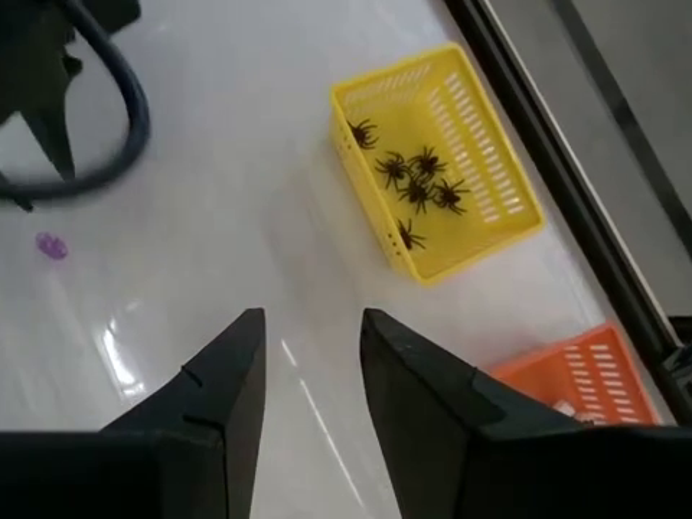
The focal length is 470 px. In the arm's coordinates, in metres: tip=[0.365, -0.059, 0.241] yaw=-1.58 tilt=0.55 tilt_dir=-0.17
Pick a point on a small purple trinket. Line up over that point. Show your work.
Small purple trinket: pixel (49, 244)
Where the gripper would land: (262, 343)
Error right in the picture ≈ -0.154 m
Error up in the picture ≈ 0.069 m
Picture right, in the arm's axes = (cos(yaw), sin(yaw)) = (cos(-1.58), sin(-1.58)) = (-0.009, -1.000)
Picture up, in the arm's axes = (-sin(yaw), cos(yaw)) = (1.000, -0.009)
Move = error right × picture right + error up × picture up = -0.154 × (-0.009, -1.000) + 0.069 × (1.000, -0.009) = (0.070, 0.153) m
New position = tip + move = (0.365, -0.059) + (0.070, 0.153) = (0.435, 0.094) m
Length of the move = √(0.070² + 0.153²) = 0.168 m
Lined up before the move (within 0.02 m)? 0.168 ≥ 0.02, so no
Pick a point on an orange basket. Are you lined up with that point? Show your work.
Orange basket: pixel (581, 372)
Where the gripper would land: (262, 343)
Error right in the picture ≈ 0.251 m
Error up in the picture ≈ -0.021 m
Picture right, in the arm's axes = (cos(yaw), sin(yaw)) = (cos(-1.58), sin(-1.58)) = (-0.009, -1.000)
Picture up, in the arm's axes = (-sin(yaw), cos(yaw)) = (1.000, -0.009)
Move = error right × picture right + error up × picture up = 0.251 × (-0.009, -1.000) + (-0.021) × (1.000, -0.009) = (-0.023, -0.251) m
New position = tip + move = (0.365, -0.059) + (-0.023, -0.251) = (0.342, -0.310) m
Length of the move = √((-0.023)² + (-0.251)²) = 0.252 m
Lined up (within 0.02 m)? 0.252 ≥ 0.02, so no
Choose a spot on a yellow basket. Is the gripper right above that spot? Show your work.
Yellow basket: pixel (421, 100)
Where the gripper would land: (262, 343)
Error right in the picture ≈ 0.129 m
Error up in the picture ≈ 0.200 m
Picture right, in the arm's axes = (cos(yaw), sin(yaw)) = (cos(-1.58), sin(-1.58)) = (-0.009, -1.000)
Picture up, in the arm's axes = (-sin(yaw), cos(yaw)) = (1.000, -0.009)
Move = error right × picture right + error up × picture up = 0.129 × (-0.009, -1.000) + 0.200 × (1.000, -0.009) = (0.199, -0.131) m
New position = tip + move = (0.365, -0.059) + (0.199, -0.131) = (0.564, -0.190) m
Length of the move = √(0.199² + (-0.131)²) = 0.238 m
Lined up (within 0.02 m)? 0.238 ≥ 0.02, so no
